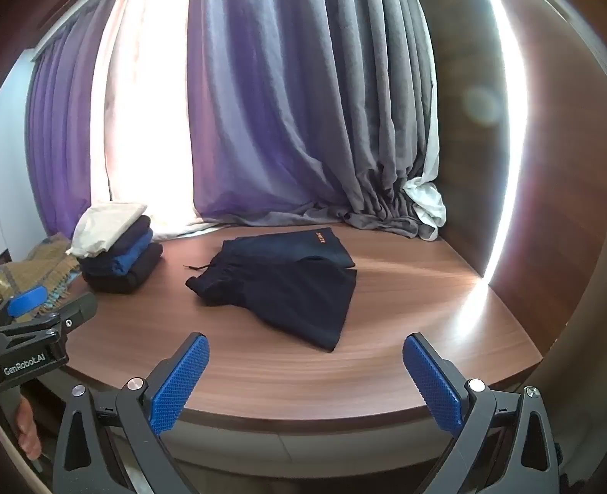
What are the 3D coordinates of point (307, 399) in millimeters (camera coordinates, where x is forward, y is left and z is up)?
(264, -5, -196)

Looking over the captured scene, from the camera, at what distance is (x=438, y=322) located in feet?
1.199

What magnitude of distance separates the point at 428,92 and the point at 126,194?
100.4 centimetres

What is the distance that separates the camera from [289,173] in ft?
2.508

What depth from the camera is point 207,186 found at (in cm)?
72.8

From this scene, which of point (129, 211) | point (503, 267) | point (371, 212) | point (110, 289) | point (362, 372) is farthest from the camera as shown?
point (371, 212)

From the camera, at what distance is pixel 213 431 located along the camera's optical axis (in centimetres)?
23.0

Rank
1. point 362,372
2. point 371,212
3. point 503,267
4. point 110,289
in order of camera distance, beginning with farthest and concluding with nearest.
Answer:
point 371,212, point 110,289, point 503,267, point 362,372

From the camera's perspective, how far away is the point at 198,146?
27.00 inches

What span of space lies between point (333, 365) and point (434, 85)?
738 millimetres

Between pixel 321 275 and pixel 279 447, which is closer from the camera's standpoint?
pixel 279 447

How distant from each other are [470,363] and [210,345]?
425 millimetres

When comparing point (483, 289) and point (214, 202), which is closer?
point (483, 289)

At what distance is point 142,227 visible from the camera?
0.550m

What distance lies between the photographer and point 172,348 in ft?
1.090

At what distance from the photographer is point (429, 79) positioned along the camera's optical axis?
0.485 meters

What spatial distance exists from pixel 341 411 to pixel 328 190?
0.628 metres

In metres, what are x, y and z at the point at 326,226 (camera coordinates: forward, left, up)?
(0.776, -0.076, 0.067)

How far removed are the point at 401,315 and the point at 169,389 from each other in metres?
0.407

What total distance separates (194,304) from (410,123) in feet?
2.207

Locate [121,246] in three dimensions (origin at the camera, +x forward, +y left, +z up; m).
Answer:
(0.458, 0.443, 0.009)

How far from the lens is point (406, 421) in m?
0.235
